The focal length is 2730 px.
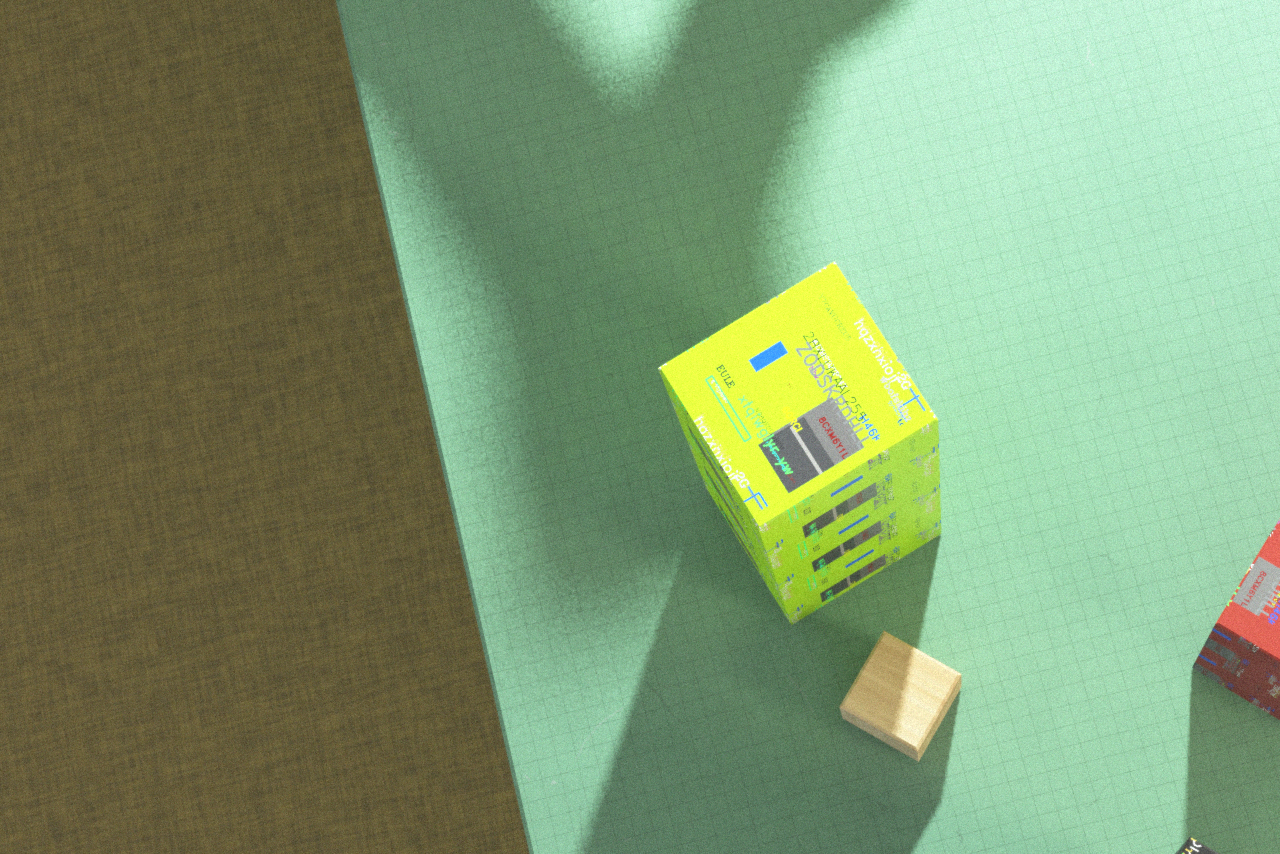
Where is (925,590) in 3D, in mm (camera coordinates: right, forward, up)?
(118, 1132, -68)

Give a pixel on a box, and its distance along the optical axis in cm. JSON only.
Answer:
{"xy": [811, 441], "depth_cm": 95.1}

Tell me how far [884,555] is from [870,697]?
6.0cm

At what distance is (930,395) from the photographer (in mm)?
1152

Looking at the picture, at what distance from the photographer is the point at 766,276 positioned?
1.173 m

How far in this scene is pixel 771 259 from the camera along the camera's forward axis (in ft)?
3.853

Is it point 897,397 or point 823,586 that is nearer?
point 897,397

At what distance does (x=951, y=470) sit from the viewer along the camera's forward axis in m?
1.143

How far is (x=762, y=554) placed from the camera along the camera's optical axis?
1.022 m

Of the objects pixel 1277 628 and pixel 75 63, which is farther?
pixel 75 63

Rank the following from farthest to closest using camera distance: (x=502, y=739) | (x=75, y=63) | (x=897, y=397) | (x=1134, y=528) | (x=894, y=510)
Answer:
(x=75, y=63), (x=502, y=739), (x=1134, y=528), (x=894, y=510), (x=897, y=397)

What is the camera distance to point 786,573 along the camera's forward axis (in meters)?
1.037

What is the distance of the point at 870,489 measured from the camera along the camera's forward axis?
0.987 meters

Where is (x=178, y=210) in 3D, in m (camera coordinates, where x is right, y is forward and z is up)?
(-0.321, 1.900, 0.151)

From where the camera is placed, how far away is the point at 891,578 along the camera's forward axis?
1.135m

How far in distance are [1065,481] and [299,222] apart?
2.862 feet

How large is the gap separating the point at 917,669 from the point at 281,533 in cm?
82.5

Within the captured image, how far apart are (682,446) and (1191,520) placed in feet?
0.703
